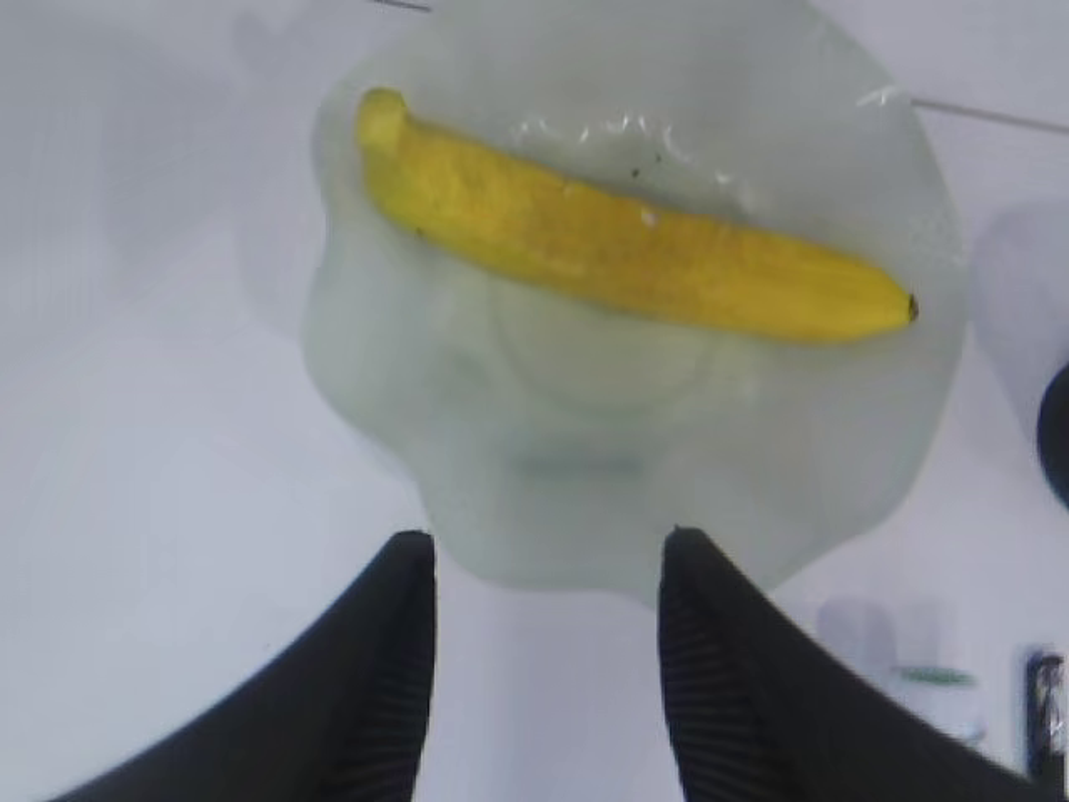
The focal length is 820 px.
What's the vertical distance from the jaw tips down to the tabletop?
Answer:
~16.8 centimetres
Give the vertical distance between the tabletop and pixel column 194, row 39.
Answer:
~0.0 centimetres
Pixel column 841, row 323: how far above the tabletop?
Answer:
~2.7 centimetres
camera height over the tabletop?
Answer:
~28.5 centimetres
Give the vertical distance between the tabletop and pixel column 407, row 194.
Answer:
~2.1 centimetres
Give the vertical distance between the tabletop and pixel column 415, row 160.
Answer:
~2.5 centimetres
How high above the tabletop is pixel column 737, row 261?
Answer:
~2.2 centimetres
